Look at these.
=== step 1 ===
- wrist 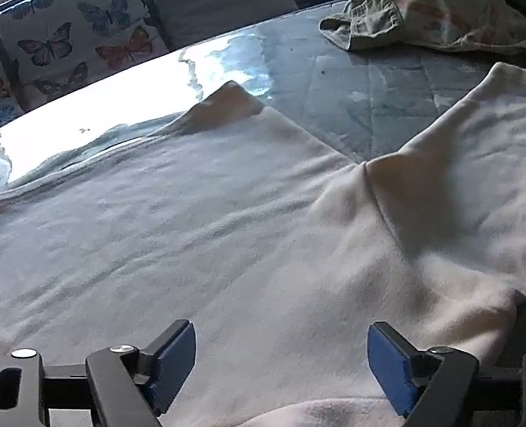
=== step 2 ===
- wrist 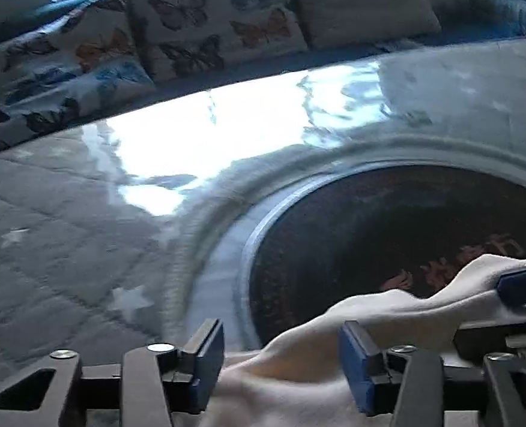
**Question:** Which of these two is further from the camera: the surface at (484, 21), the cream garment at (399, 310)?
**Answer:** The surface at (484, 21).

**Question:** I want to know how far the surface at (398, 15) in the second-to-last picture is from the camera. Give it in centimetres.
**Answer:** 46.4 cm, roughly.

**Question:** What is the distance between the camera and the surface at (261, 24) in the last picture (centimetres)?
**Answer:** It's about 161.8 cm away.

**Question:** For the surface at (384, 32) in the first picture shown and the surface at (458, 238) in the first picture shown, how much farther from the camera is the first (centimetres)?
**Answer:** Around 24.8 cm deeper.

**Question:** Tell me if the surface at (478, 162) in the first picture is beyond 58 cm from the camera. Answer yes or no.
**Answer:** no

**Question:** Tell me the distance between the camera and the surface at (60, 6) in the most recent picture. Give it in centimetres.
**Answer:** I'd say 148.0 cm.

